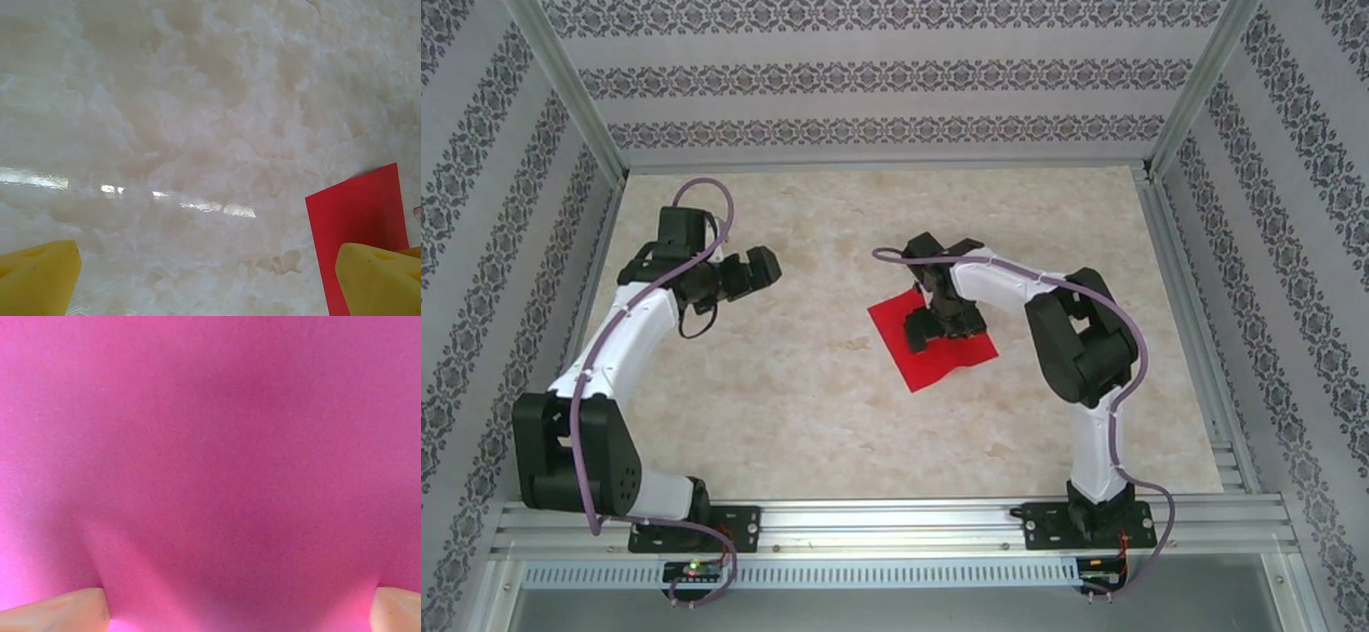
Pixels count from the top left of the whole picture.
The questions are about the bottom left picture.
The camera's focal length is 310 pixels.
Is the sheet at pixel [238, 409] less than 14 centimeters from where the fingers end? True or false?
true
